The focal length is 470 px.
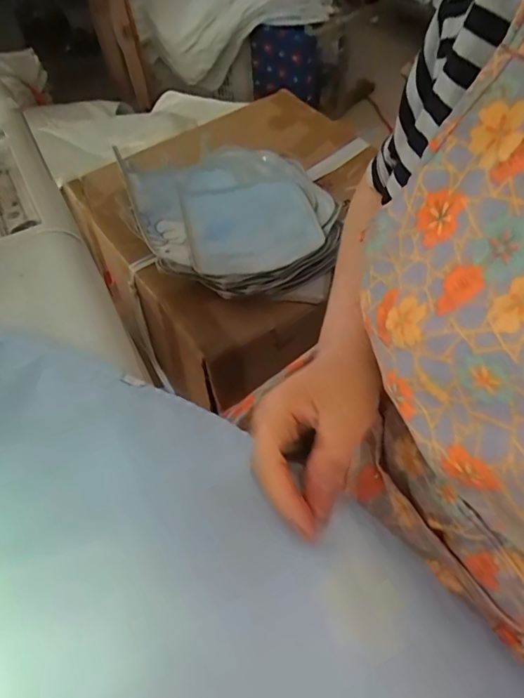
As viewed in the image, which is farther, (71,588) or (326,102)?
(326,102)

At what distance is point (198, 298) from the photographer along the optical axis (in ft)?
2.29

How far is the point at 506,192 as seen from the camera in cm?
20.8

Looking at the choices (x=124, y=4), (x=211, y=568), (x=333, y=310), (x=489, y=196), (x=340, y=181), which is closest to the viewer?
(x=489, y=196)

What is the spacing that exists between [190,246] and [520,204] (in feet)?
1.91

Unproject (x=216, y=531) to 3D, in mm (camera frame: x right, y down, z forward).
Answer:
(-25, 99, 252)

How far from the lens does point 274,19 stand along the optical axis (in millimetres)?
1470

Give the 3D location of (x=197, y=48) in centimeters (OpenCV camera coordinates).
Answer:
(-20.6, -95.0, 147.2)

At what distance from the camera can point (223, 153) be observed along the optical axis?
0.84 m

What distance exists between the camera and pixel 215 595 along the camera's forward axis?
0.24 meters

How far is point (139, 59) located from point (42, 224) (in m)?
1.58

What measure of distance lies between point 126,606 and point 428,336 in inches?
7.89

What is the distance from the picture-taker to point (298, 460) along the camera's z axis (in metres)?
0.27

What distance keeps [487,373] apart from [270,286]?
497 mm

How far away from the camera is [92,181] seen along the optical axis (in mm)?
876

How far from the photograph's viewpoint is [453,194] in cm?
23.8

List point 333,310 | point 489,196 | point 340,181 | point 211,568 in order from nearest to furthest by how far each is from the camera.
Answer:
point 489,196 → point 211,568 → point 333,310 → point 340,181

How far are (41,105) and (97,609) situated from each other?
6.065 ft

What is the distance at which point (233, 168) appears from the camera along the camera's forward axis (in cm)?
83.1

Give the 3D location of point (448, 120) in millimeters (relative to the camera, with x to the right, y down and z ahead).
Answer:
(91, -111, 227)

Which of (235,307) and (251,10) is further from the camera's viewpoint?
(251,10)

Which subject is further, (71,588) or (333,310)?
(333,310)

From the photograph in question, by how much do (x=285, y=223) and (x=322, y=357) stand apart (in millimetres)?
499
